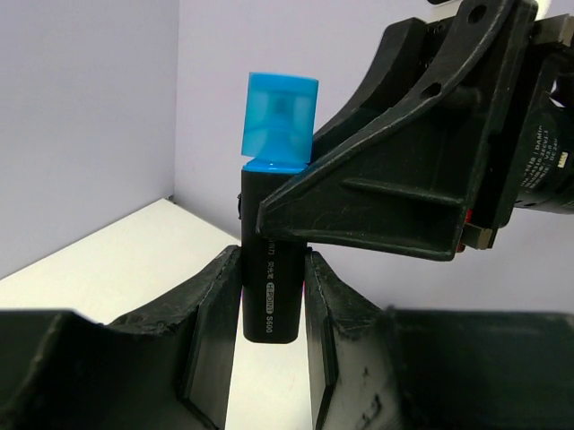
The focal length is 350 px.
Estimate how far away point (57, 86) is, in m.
0.57
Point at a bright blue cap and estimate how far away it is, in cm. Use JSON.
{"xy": [282, 100], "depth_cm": 12.6}
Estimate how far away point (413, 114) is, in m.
0.13
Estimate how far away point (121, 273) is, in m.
0.70
